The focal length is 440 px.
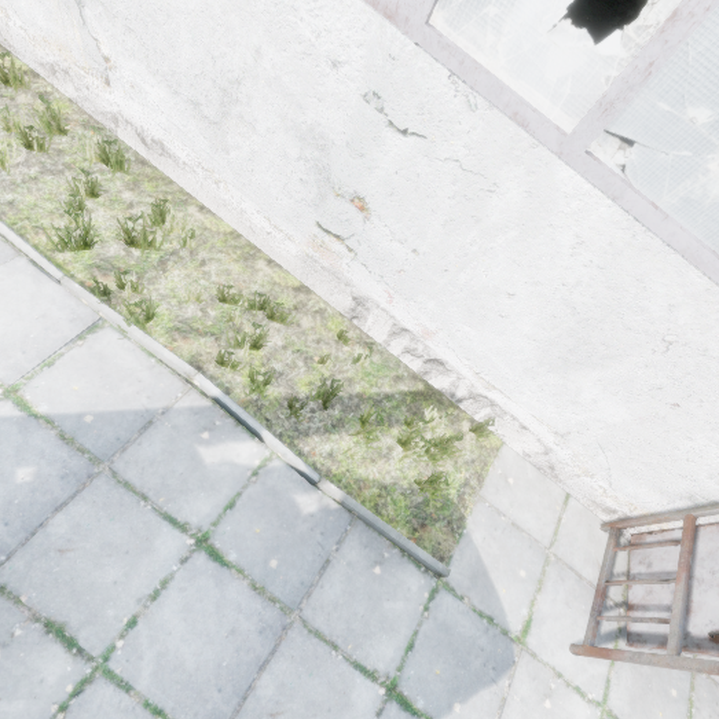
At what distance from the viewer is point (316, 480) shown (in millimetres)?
4004

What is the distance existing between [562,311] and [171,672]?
13.4 feet

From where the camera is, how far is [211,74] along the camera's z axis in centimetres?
396

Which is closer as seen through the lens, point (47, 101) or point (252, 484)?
point (252, 484)

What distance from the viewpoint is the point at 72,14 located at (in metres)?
4.35

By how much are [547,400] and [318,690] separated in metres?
3.27

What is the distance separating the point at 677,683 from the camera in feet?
14.8

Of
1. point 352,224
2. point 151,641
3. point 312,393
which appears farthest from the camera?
point 312,393

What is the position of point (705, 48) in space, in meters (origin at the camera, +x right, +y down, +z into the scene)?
(6.15, -5.49, 8.11)

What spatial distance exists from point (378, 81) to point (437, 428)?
3195 millimetres

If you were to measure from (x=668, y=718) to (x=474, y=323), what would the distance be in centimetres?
441

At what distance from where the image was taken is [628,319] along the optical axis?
11.2ft

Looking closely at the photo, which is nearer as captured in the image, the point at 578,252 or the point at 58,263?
the point at 578,252

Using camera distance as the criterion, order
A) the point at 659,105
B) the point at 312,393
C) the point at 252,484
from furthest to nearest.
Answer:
the point at 659,105 > the point at 312,393 > the point at 252,484

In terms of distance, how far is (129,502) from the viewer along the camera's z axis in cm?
352

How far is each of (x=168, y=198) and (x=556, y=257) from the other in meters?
4.16

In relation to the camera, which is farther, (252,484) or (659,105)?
(659,105)

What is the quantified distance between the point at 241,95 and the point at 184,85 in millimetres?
691

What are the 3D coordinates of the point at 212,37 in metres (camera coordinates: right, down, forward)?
(-1.21, -2.64, 3.72)

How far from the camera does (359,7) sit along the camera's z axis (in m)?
3.00

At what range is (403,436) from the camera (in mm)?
4473

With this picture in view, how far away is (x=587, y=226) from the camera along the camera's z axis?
3.13m

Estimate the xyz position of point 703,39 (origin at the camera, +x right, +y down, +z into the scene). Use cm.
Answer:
(605, -562, 806)
